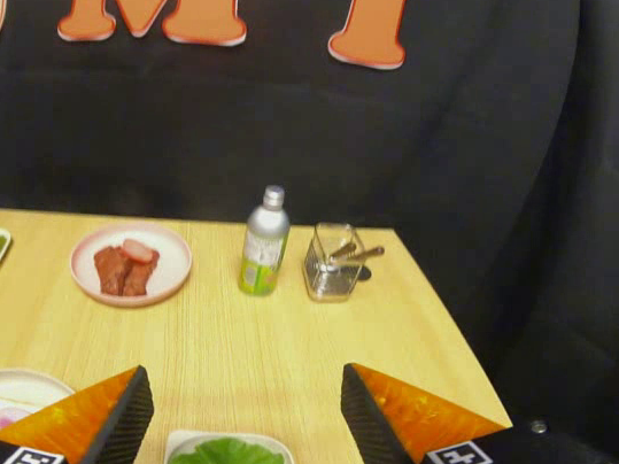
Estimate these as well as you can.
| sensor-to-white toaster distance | not in view |
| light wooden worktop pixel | (214,342) |
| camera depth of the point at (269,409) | 396 mm |
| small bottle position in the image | (265,242) |
